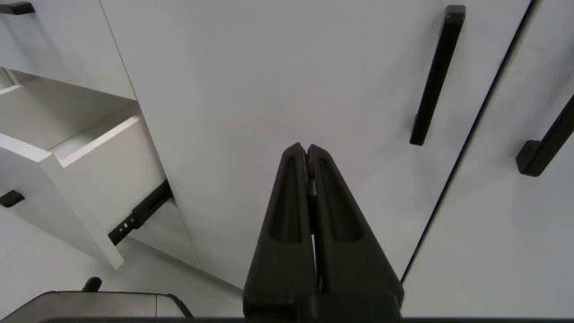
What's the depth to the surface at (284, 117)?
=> about 0.317 meters
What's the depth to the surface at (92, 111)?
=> about 0.693 meters
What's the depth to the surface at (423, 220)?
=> about 0.328 meters
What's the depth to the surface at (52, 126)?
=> about 0.622 meters
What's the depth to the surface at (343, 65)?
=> about 0.257 meters
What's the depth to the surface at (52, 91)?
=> about 0.604 meters
